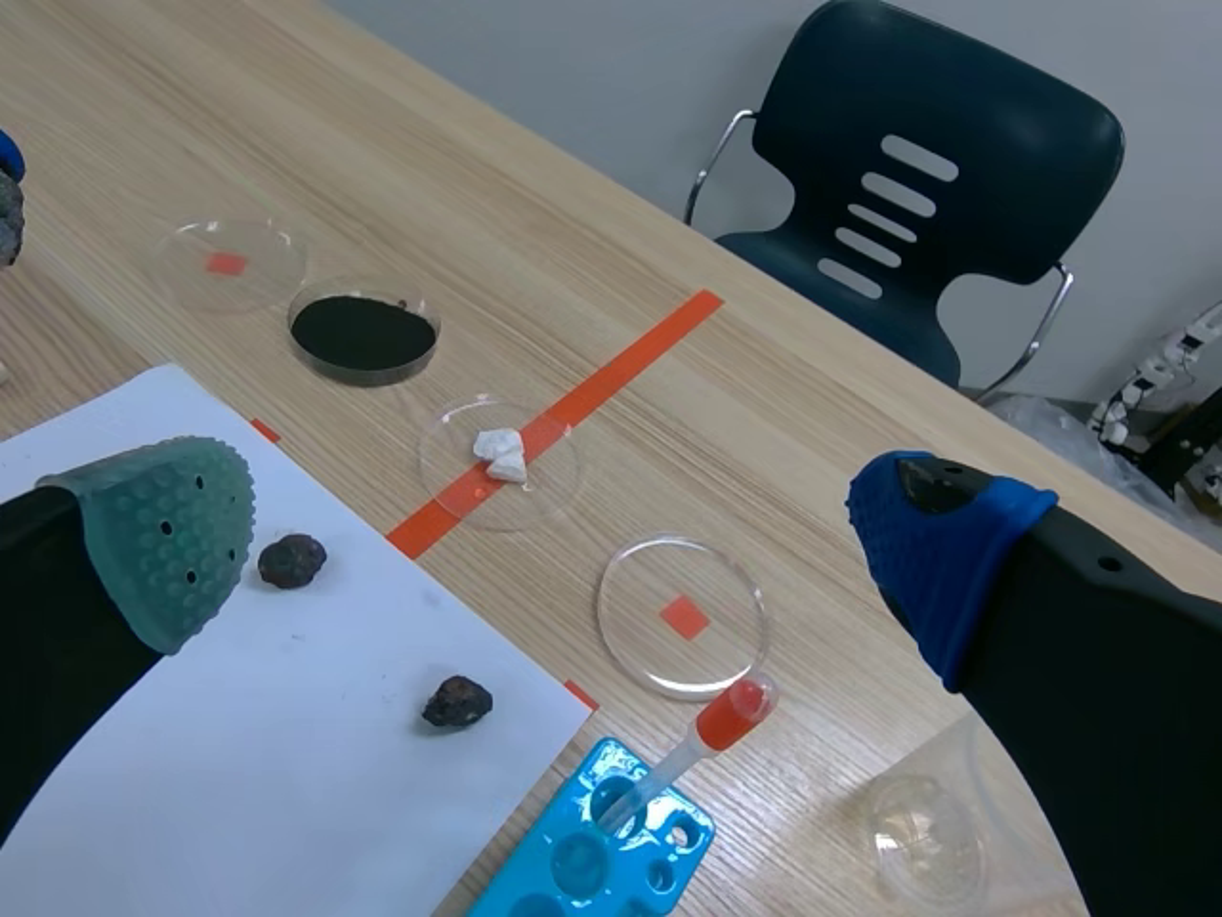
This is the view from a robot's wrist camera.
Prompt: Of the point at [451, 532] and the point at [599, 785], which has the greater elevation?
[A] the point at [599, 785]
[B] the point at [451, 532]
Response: A

